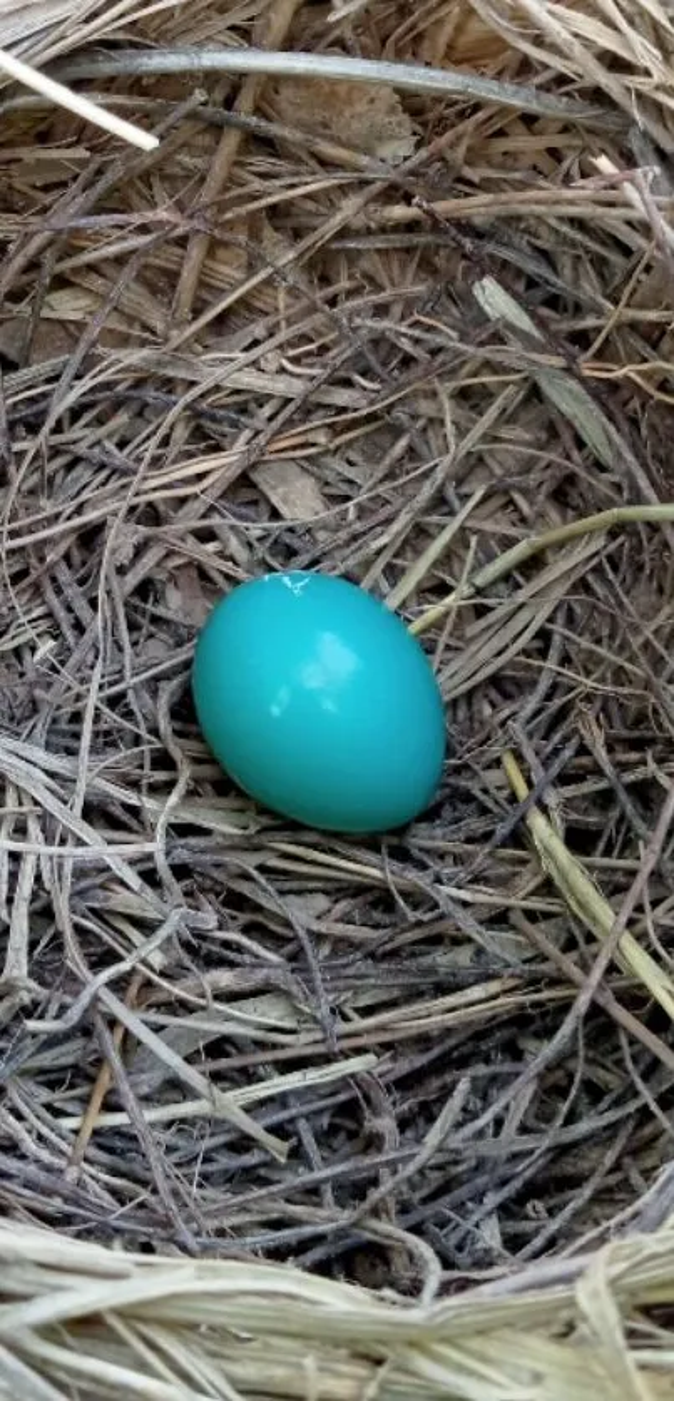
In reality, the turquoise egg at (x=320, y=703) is 2.3 cm wide.
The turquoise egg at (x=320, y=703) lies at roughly 25.2 cm from the camera.
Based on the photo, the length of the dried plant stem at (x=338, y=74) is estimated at 5.5 cm.
